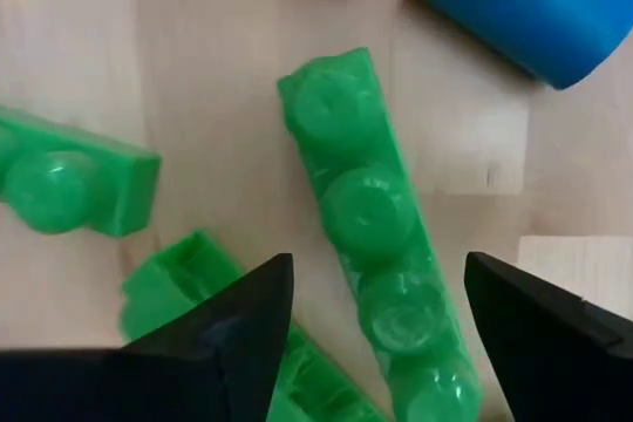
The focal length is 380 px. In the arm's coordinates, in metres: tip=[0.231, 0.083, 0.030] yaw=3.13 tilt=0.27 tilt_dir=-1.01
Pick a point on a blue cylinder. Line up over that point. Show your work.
Blue cylinder: at (556, 35)
Where the gripper would land: (384, 273)
Gap right in the image ≈ 0.046 m
Gap up in the image ≈ 0.067 m
Image right, in the arm's axes = (cos(yaw), sin(yaw)) = (cos(3.13), sin(3.13)) = (-1.000, 0.012)
Image up, in the arm's axes = (-sin(yaw), cos(yaw)) = (-0.012, -1.000)
Move = gap right · image right + gap up · image up = 0.046 · (-1.000, 0.012) + 0.067 · (-0.012, -1.000) = (-0.047, -0.066) m
Target = tip + move = (0.231, 0.083) + (-0.047, -0.066) = (0.184, 0.017) m
Distance to move = √((-0.047)² + (-0.066)²) = 0.081 m
Lined up before moving (within 0.02 m)? 0.081 ≥ 0.02, so no
